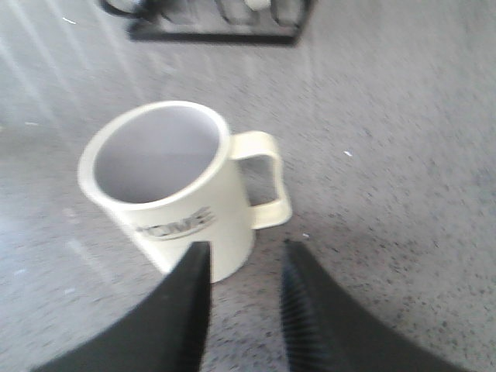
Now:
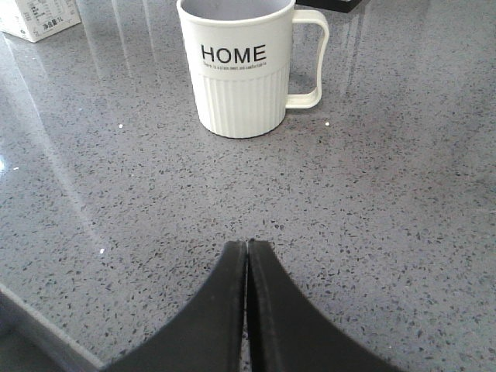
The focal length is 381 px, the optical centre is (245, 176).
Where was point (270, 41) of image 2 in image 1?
[214, 199]
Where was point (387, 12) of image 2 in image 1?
[339, 36]
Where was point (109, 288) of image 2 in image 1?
out of view
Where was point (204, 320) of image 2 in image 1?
on the gripper
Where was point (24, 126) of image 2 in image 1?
out of view
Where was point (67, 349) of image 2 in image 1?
out of view
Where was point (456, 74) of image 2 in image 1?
[437, 117]
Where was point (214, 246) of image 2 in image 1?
out of view
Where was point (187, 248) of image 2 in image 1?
out of view
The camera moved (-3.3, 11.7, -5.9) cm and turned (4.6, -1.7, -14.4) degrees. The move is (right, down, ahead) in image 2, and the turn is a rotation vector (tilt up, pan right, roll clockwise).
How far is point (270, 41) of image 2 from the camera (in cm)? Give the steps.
Same point in image 1: (214, 199)
Lens distortion: small
Corrected for the turn = (214, 199) rotated by (-4.6, 1.7, 14.4) degrees = (216, 222)
Parallax in y = 222 - 41 = 181 px
Pixels from centre = 222 - 176 = 46 px
Depth = (focal length * move down - pixels from centre * move ahead) / parallax = (381 * 11.7 - 46 * (-5.9)) / 181 = (4457.7 - (-271.4)) / 181 = 4729.1 / 181 = 26.1 cm
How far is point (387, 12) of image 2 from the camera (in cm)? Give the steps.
Same point in image 1: (339, 36)
Lens distortion: small
Corrected for the turn = (339, 36) rotated by (-4.6, 1.7, 14.4) degrees = (376, 97)
Parallax in y = 97 - 12 = 85 px
Pixels from centre = 97 - 176 = -79 px
Depth = (focal length * move down - pixels from centre * move ahead) / parallax = (381 * 11.7 - (-79) * (-5.9)) / 85 = (4457.7 - 466.1) / 85 = 3991.6 / 85 = 47.0 cm
